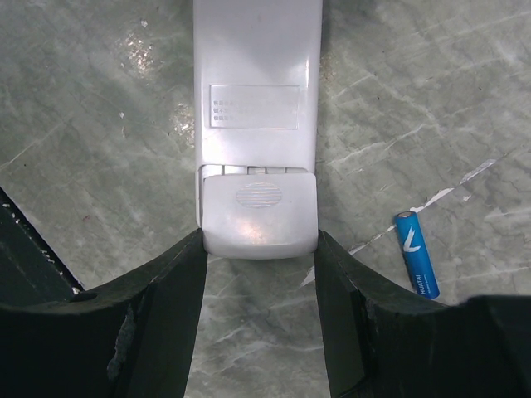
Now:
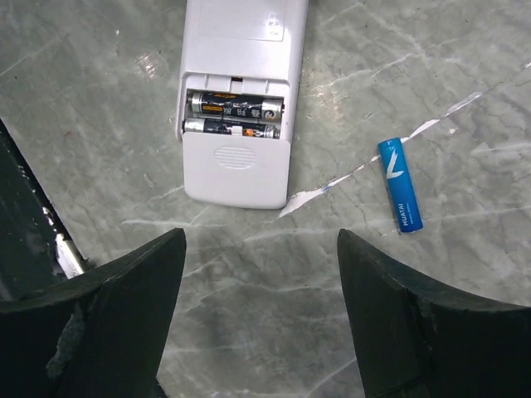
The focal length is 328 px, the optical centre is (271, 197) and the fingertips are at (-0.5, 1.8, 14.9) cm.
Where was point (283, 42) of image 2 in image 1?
[298, 130]
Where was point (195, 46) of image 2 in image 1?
[208, 137]
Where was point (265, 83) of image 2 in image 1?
[282, 171]
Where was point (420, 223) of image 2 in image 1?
[437, 291]
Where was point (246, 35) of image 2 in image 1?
[260, 124]
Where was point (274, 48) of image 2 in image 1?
[288, 136]
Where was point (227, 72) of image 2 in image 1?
[243, 162]
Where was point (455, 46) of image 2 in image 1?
[469, 115]
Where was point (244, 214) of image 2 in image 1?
[268, 284]
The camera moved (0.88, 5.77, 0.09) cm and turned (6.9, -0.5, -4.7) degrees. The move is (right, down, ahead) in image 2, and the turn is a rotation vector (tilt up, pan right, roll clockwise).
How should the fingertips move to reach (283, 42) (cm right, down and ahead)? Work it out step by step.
Match in image 1: (298, 130)
Lens distortion: small
Corrected for the turn = (298, 130) rotated by (-6.9, 0.5, 4.7) degrees = (304, 173)
Disparity in y = 173 − 42 = 131 px
Pixels from centre = 173 − 197 = -24 px
Depth = (focal length × move down − pixels from centre × move ahead) ÷ disparity = (328 × 5.77 − (-24) × 0.09) ÷ 131 = (1892.56 − (-2.16)) ÷ 131 = 1894.72 ÷ 131 = 14.5 cm
Right of the camera = (x − centre x) × depth ÷ focal length = (283 − 271) × 14.5 ÷ 328 = 0.5 cm
Down from the camera = (y − centre y) × depth ÷ focal length = (42 − 197) × 14.5 ÷ 328 = -6.9 cm
From the fingertips = (right, down, depth) − fingertips = (0.5, -6.9, 14.5) − (-0.5, 1.8, 14.9) = (1.0, -8.7, -0.4) cm
Is that point where the fingertips would close? no
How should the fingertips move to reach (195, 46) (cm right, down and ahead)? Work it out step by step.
Match in image 1: (208, 137)
Lens distortion: small
Corrected for the turn = (208, 137) rotated by (-6.9, 0.5, 4.7) degrees = (215, 172)
Disparity in y = 172 − 46 = 126 px
Pixels from centre = 172 − 197 = -25 px
Depth = (focal length × move down − pixels from centre × move ahead) ÷ disparity = (328 × 5.77 − (-25) × 0.09) ÷ 126 = (1892.56 − (-2.25)) ÷ 126 = 1894.81 ÷ 126 = 15.0 cm
Right of the camera = (x − centre x) × depth ÷ focal length = (195 − 271) × 15.0 ÷ 328 = -3.5 cm
Down from the camera = (y − centre y) × depth ÷ focal length = (46 − 197) × 15.0 ÷ 328 = -6.9 cm
From the fingertips = (right, down, depth) − fingertips = (-3.5, -6.9, 15.0) − (-0.5, 1.8, 14.9) = (-3.0, -8.7, 0.1) cm
Is that point where the fingertips would close? no
